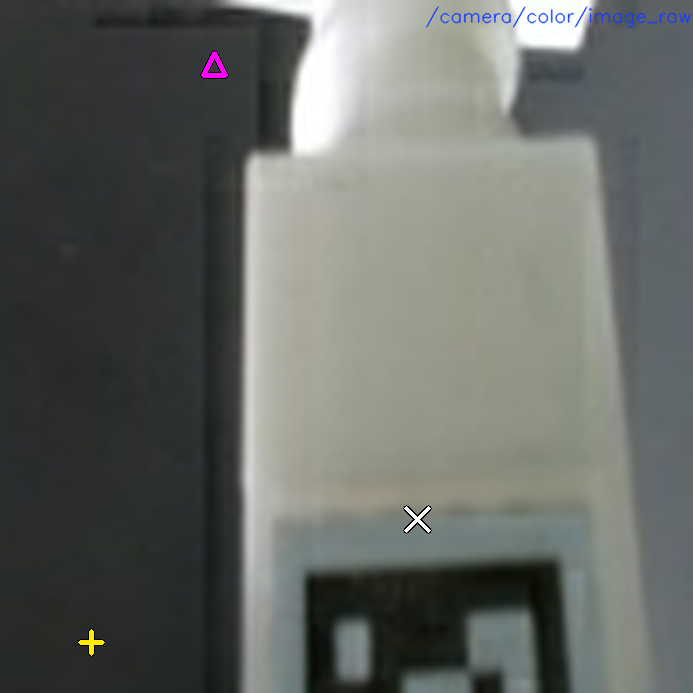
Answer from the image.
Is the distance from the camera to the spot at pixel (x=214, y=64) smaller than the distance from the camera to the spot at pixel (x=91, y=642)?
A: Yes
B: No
A
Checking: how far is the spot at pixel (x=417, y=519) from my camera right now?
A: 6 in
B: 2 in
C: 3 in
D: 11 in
C
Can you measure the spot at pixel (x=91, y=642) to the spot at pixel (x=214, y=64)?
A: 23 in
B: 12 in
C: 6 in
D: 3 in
C
